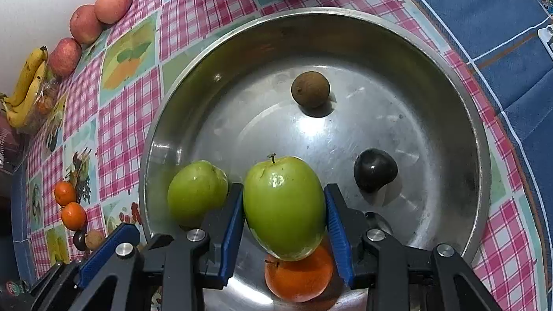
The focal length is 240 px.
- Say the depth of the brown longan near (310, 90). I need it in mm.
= 152
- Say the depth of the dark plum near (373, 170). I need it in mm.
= 126
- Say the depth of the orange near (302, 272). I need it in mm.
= 110
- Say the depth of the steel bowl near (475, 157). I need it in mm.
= 100
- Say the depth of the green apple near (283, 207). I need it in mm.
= 94
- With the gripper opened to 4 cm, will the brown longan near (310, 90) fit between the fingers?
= Yes
